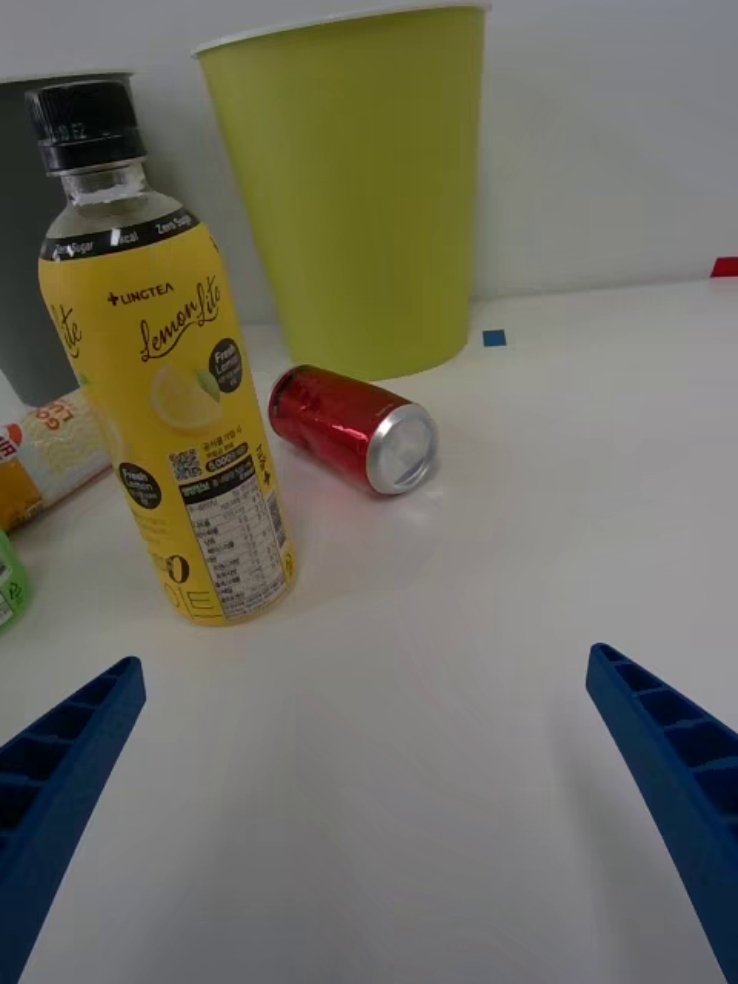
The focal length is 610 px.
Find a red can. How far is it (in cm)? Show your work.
Position in the image: (352, 428)
Edge pixels: (332, 473), (374, 384)
Size in pixels = √((374 - 332)² + (473 - 384)²) = 98 px
Real size ≈ 5.7 cm
Distance = focal length · real size / size in pixels = 610 · 5.7 / 98 = 35.5 cm
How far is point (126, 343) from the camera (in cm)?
19.5
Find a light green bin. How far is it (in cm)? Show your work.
Position in the image: (362, 185)
Edge pixels: (338, 19), (388, 378)
Size in pixels = √((388 - 338)² + (378 - 19)²) = 362 px
Real size ≈ 22.9 cm
Distance = focal length · real size / size in pixels = 610 · 22.9 / 362 = 38.6 cm
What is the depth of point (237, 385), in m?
0.227
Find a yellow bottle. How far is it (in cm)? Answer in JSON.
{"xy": [163, 362], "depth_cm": 20.2}
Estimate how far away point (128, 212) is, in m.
0.188
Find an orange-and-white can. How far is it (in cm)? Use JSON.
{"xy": [45, 452], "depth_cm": 35.6}
